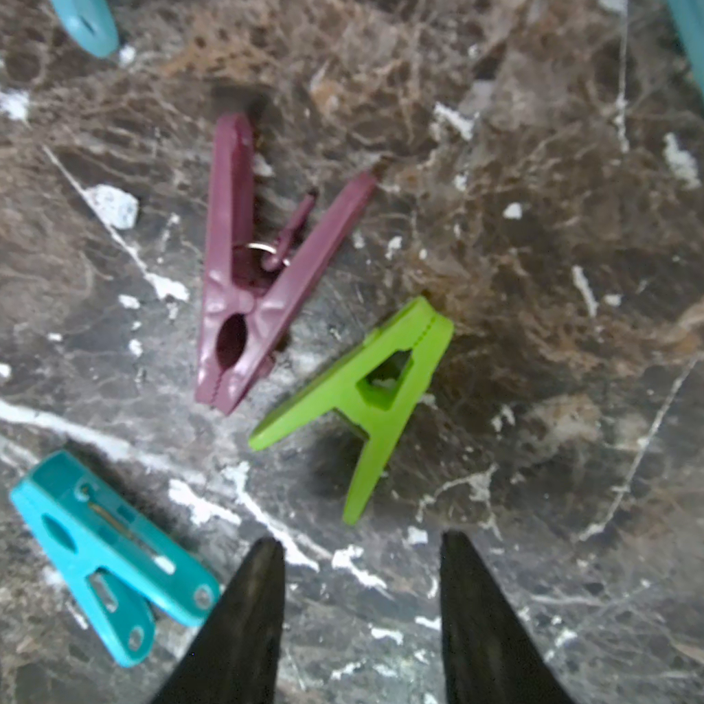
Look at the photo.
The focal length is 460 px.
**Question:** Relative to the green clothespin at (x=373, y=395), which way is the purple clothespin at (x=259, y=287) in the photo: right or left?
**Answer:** Left

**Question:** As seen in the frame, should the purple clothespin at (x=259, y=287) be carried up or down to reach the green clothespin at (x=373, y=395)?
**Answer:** Down

